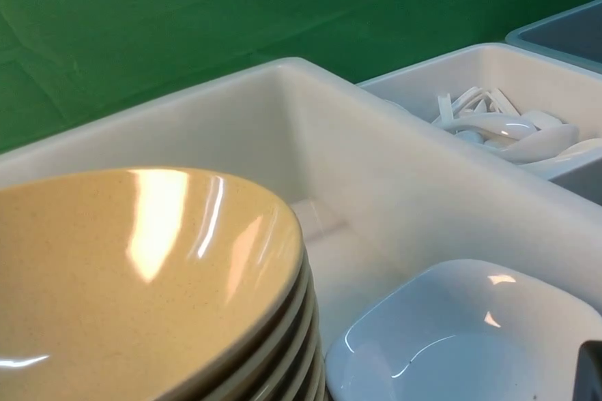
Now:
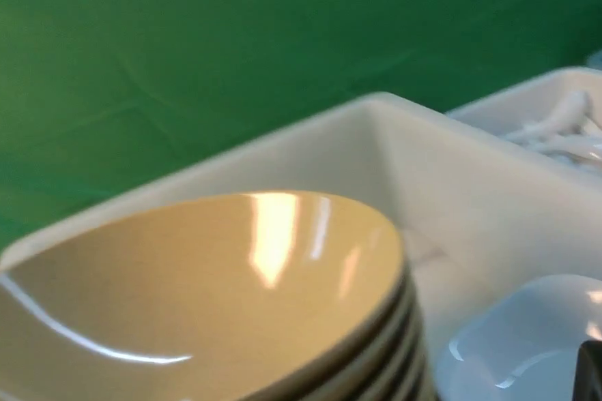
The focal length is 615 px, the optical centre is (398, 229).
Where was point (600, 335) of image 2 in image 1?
[495, 321]
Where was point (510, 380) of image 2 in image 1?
[405, 368]
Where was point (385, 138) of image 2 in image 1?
[294, 106]
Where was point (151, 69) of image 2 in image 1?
[30, 19]
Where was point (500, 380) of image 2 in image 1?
[396, 370]
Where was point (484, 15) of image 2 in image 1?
out of view
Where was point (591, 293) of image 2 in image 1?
[492, 278]
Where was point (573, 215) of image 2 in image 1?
[478, 199]
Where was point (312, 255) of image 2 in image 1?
[202, 240]
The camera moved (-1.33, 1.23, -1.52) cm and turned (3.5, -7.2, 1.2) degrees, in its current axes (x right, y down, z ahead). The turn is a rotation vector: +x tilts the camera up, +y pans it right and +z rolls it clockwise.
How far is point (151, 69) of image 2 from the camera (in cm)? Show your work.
Match in image 1: (30, 19)
Lens distortion: small
With the camera's turn undone = (30, 19) rotated by (-3.5, 7.2, -1.2) degrees = (130, 78)
Disparity in x = 130 − 151 = -21 px
Pixels from centre = 130 − 398 = -268 px
Depth = (focal length × move right − pixels from centre × move ahead) / disparity = (615 × (-1.33) − (-268) × (-1.52)) / (-21) = (-817.95 − 407.36) / (-21) = -1225.31 / (-21) = 58.3 cm
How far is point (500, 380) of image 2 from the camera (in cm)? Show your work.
Match in image 1: (396, 370)
Lens distortion: small
With the camera's turn undone = (396, 370) rotated by (-3.5, 7.2, -1.2) degrees = (478, 411)
Disparity in y = 411 − 380 = 31 px
Pixels from centre = 411 − 229 = 182 px
Depth = (focal length × move down − pixels from centre × move ahead) / disparity = (615 × 1.23 − 182 × (-1.52)) / 31 = (756.45 − (-276.64)) / 31 = 1033.09 / 31 = 33.3 cm
